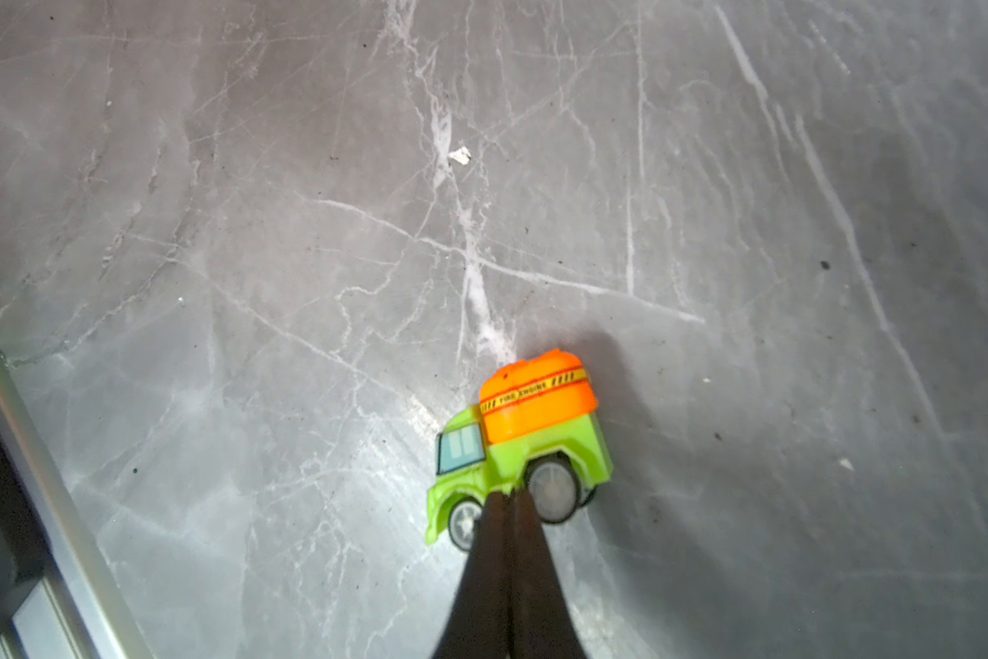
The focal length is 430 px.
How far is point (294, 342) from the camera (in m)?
0.156
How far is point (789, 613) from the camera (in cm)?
10.7
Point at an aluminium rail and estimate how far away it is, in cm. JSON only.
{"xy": [8, 426], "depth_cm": 18.7}
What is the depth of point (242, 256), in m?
0.168
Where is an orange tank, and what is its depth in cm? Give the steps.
Position in the image: (542, 401)
Opposite edges: (479, 413), (587, 376)
Size in the image = √((587 - 479)² + (413 - 376)²) = 114 px
Actual size ≈ 2.9 cm
Depth = focal length × actual size / size in the image = 430 × 2.9 / 114 = 10.9 cm
